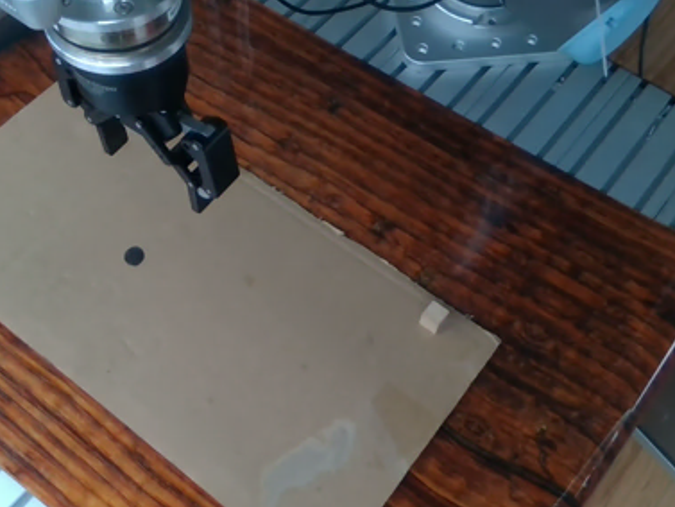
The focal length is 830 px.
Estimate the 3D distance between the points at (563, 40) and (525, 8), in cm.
5.7
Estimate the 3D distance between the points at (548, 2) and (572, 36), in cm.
4.4
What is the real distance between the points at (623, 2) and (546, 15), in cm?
8.0
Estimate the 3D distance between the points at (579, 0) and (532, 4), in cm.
6.4
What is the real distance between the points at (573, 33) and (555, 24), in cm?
2.3
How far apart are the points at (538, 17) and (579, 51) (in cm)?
6.0
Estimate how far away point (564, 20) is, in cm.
87.8
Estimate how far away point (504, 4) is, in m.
0.943
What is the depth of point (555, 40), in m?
0.906
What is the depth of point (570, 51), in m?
0.898
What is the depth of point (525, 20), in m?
0.930
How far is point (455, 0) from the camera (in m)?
1.000
